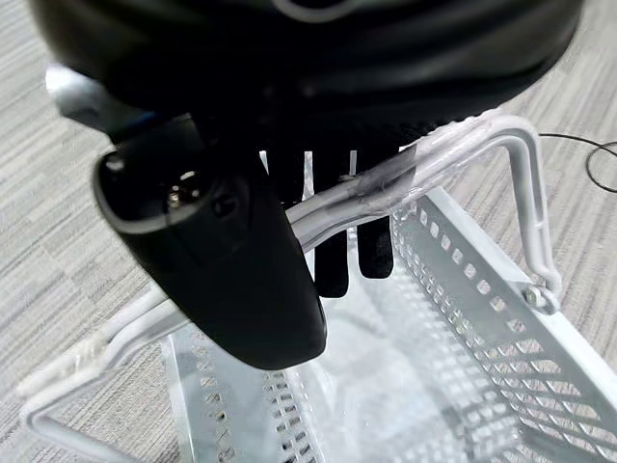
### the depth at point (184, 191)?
55 mm

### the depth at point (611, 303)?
628 mm

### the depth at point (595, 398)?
183 mm

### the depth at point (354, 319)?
371 mm

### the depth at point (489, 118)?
133 mm

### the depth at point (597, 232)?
698 mm

